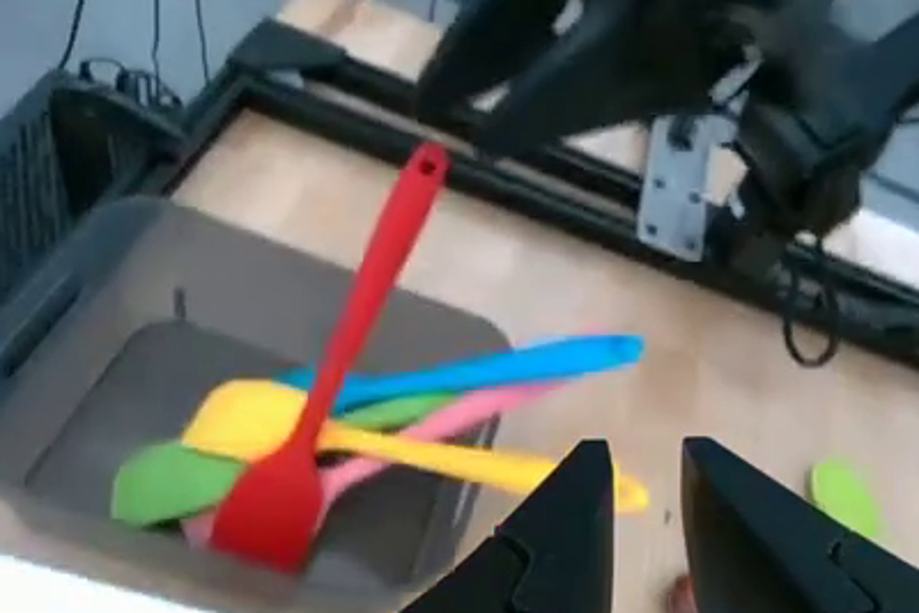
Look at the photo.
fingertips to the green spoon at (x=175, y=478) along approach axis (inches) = 7.3
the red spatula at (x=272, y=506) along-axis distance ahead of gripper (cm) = 17.3
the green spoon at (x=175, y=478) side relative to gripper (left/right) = left
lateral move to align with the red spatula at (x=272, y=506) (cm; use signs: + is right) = -13.7
